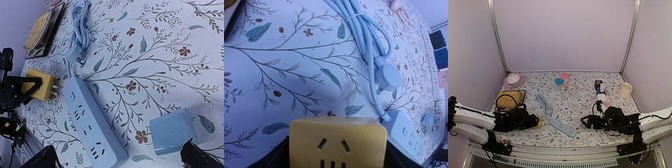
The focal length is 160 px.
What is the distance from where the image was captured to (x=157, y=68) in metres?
0.203

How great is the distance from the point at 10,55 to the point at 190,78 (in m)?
0.369

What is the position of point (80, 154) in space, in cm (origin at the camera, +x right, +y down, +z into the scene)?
(-5.4, 12.3, 25.0)

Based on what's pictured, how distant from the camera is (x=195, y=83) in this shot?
164 millimetres

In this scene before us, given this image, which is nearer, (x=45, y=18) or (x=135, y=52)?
(x=135, y=52)

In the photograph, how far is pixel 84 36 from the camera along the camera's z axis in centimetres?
30.9

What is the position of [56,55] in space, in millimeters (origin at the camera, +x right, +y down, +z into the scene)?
(-154, -79, 414)

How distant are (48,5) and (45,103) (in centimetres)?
43.8

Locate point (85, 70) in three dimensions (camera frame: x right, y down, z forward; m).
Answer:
(-0.051, -0.026, 0.304)

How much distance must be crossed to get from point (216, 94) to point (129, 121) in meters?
0.116

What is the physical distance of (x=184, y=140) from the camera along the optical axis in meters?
0.131

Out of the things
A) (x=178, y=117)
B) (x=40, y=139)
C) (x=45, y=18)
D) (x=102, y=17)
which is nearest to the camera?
(x=178, y=117)

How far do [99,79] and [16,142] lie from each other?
1.379 ft

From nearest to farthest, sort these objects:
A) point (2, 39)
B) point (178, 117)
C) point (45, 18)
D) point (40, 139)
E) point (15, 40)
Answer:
point (178, 117) < point (40, 139) < point (45, 18) < point (2, 39) < point (15, 40)

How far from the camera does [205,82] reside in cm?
15.6

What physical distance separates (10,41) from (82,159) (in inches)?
25.60

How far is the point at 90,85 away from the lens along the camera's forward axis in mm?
281

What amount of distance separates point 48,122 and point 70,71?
5.26 inches

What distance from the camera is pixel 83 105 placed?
0.236 m

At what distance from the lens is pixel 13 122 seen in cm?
45.8

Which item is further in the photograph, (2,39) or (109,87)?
(2,39)

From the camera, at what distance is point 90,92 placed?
0.265m

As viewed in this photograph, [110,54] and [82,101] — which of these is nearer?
[82,101]
